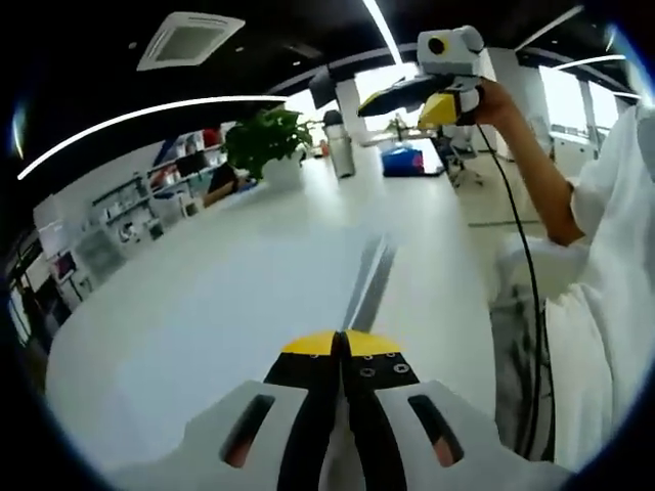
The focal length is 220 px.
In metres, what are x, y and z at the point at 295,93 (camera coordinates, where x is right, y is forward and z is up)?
(-1.143, 4.794, 3.948)

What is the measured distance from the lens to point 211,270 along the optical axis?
12.89 inches

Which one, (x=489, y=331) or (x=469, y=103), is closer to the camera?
(x=489, y=331)

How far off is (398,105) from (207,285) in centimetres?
36.3

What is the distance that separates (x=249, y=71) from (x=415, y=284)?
16.170ft

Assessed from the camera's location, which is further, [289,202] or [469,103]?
[289,202]

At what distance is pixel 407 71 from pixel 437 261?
5664mm

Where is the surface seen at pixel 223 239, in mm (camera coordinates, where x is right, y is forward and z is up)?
(-269, 461, 0)

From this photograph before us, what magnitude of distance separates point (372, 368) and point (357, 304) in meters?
0.113

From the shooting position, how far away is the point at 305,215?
45.6 centimetres

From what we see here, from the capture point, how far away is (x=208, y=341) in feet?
0.576

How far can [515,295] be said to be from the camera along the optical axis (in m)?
0.198

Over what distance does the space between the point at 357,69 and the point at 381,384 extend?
5.876 m

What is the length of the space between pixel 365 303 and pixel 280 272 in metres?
0.127

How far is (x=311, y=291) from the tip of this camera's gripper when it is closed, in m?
0.098

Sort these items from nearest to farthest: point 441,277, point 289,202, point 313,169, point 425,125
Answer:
point 425,125
point 441,277
point 289,202
point 313,169

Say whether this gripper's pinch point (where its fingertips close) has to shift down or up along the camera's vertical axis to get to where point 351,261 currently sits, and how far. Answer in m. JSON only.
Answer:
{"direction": "up", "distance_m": 0.026}

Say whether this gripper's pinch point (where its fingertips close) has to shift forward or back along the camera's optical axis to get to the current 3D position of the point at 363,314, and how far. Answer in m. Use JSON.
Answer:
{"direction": "forward", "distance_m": 0.051}

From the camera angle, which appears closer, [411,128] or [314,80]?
[314,80]

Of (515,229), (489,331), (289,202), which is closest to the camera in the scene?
(489,331)

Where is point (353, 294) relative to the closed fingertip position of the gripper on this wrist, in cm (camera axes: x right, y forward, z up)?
(1.8, 7.7, -0.1)

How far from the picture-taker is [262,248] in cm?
35.2

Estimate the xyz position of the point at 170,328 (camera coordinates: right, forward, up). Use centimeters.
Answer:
(-21.6, 19.9, -11.5)

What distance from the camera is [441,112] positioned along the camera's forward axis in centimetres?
15.7

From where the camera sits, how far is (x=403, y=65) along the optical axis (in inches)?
148.62

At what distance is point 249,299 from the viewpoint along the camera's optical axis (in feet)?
0.750

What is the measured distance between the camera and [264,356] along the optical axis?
0.498 feet
